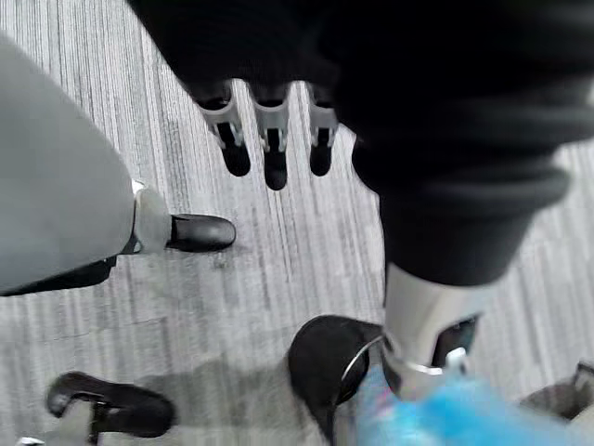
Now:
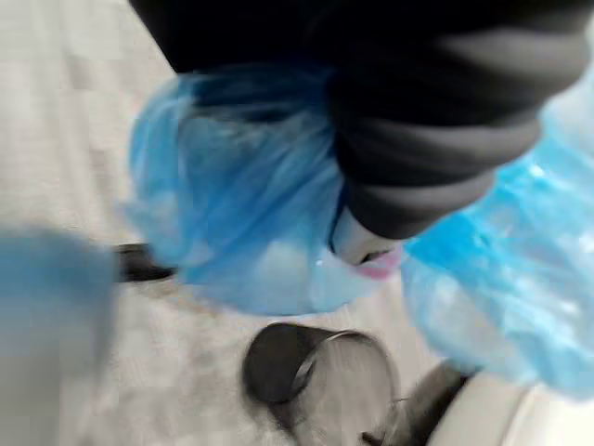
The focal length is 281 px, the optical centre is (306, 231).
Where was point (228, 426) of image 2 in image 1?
[290, 424]
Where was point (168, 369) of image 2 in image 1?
[236, 349]
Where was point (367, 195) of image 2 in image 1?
on the gripper
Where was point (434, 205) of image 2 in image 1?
moved
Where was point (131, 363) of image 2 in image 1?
[203, 336]
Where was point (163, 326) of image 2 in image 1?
[235, 305]
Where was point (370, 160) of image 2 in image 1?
on the gripper
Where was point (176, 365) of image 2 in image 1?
[244, 347]
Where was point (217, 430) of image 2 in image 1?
[279, 425]
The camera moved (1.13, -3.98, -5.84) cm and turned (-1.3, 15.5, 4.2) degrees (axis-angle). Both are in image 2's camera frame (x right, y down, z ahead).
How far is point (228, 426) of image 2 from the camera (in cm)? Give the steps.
In image 1: (290, 424)
Lens distortion: small
Corrected for the turn = (290, 424) rotated by (1.3, -15.5, -4.2) degrees = (226, 427)
Shift in x = 226 - 228 = -2 px, too small to triangulate
Estimated depth ≈ 60.0 cm
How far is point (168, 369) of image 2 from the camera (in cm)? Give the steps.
In image 1: (236, 349)
Lens distortion: small
Corrected for the turn = (236, 349) rotated by (1.3, -15.5, -4.2) degrees = (158, 362)
Shift in x = 158 - 168 = -10 px
Pixels from centre = 158 - 306 = -148 px
Depth = (focal length · move right - pixels from centre · move ahead) / shift = (281 · 1.13 - (-148) · (-5.84)) / (-10) = (317.53 - 864.32) / (-10) = -546.79 / (-10) = 54.7 cm
